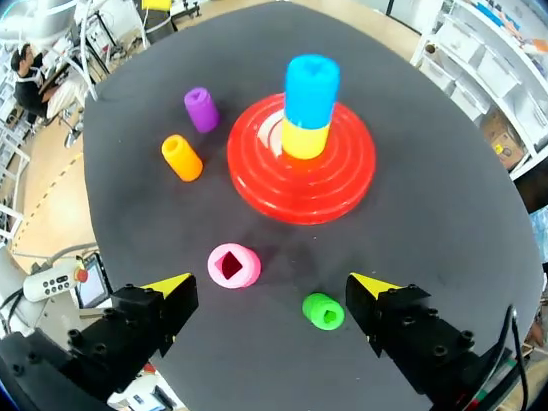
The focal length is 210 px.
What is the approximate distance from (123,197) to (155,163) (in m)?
0.07

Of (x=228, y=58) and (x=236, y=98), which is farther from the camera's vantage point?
(x=228, y=58)

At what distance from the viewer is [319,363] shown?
0.553ft

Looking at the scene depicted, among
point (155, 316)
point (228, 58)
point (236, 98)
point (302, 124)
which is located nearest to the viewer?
point (155, 316)

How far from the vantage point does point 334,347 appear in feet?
0.57

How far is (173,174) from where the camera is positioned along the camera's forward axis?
242 mm

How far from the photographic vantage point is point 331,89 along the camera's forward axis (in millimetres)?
135

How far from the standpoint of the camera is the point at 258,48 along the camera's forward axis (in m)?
0.33

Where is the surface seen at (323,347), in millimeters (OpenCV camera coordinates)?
(49, 144, 175)

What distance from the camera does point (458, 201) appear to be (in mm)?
214

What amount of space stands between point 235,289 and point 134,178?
0.20 metres

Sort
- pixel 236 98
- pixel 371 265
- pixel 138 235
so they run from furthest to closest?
pixel 236 98
pixel 138 235
pixel 371 265

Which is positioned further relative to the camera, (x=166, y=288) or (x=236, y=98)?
(x=236, y=98)

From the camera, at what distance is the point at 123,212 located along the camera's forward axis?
0.753 feet

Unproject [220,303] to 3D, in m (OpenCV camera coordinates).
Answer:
(-0.055, 0.099, 0.194)

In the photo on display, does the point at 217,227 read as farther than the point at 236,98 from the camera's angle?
No

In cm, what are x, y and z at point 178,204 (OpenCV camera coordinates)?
(-11.1, -0.1, 23.0)

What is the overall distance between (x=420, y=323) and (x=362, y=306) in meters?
0.04

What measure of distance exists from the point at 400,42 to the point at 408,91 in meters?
2.35

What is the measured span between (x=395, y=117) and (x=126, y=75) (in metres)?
0.57

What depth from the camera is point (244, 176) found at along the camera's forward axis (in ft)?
0.69

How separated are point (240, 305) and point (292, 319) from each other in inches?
2.10

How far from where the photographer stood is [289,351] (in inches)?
6.90
